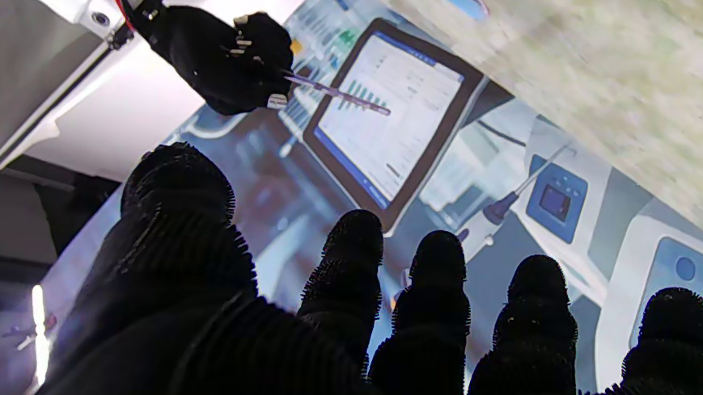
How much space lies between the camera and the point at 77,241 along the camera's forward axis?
4.529 ft

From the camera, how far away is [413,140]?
0.892 meters

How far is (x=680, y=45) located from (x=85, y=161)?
4.207 metres

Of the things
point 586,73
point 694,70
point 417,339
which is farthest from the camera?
point 586,73

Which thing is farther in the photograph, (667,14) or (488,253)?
(488,253)

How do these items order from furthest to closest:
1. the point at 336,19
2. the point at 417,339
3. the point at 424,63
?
the point at 336,19 → the point at 424,63 → the point at 417,339

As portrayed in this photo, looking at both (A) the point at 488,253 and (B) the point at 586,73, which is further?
(A) the point at 488,253

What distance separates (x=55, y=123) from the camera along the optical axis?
4.783 feet

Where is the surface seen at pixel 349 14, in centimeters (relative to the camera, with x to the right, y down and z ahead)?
(-0.2, -48.2, 114.0)

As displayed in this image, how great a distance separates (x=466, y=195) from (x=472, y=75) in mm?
262

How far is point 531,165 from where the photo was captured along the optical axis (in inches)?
28.82

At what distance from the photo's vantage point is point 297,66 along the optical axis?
119.2cm

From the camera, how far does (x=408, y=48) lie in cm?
98.9

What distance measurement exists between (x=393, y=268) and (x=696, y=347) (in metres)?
0.725

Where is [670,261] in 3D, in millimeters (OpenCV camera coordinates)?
(444, 90, 572)

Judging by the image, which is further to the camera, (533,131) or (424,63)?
(424,63)

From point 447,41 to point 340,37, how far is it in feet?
1.490

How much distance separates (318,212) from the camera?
0.972 metres

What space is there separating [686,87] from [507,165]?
49.1cm

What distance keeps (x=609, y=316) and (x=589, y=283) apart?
2.00 inches

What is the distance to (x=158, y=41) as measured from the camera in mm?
377

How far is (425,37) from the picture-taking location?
0.970m

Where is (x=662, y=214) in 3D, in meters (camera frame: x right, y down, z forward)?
(0.455, 0.026, 0.598)
